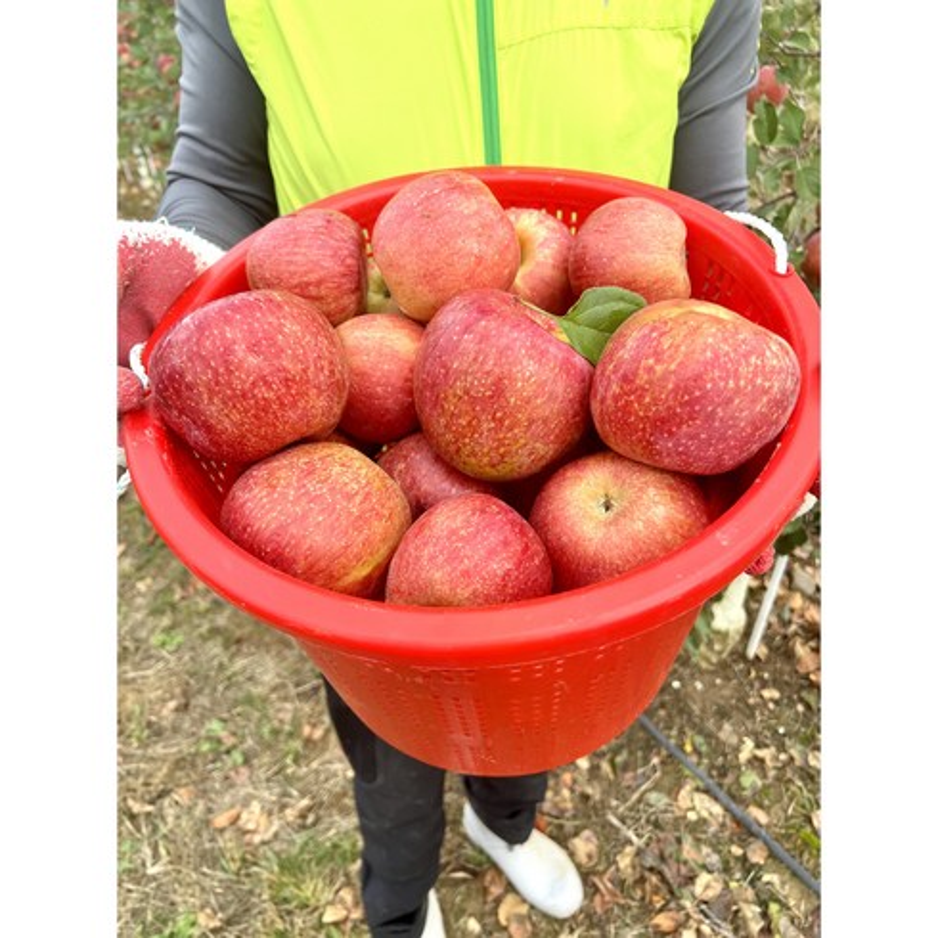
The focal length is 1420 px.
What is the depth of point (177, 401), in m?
1.24
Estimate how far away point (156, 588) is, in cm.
245.0
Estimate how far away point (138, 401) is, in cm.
126.6
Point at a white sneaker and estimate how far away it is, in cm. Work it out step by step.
Location: (531, 868)
Opposite edges: (464, 816), (580, 904)
Span in pixels = sqrt((580 - 464)^2 + (904 - 816)^2) = 146 px
Real span ≈ 20.0 cm
Distance from the camera = focal length * real span / span in pixels = 1420 * 20.0 / 146 = 194.5 cm
